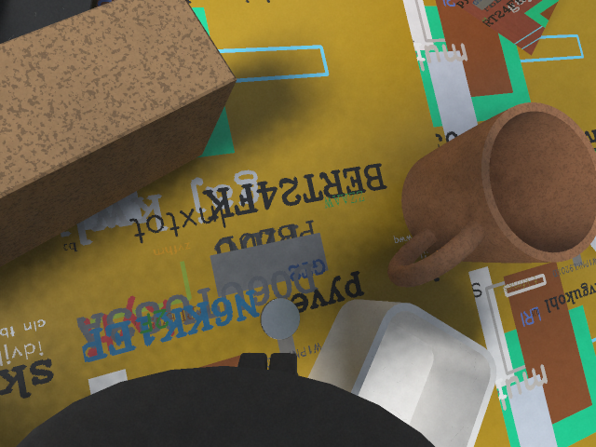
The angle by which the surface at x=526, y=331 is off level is 0°.
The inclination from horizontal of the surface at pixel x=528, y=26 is 90°.
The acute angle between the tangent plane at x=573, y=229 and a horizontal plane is 89°.
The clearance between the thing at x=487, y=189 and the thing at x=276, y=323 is 48 mm.
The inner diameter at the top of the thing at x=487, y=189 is 66 mm.
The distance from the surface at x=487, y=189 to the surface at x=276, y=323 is 116 mm.
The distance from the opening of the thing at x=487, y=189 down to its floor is 66 mm.
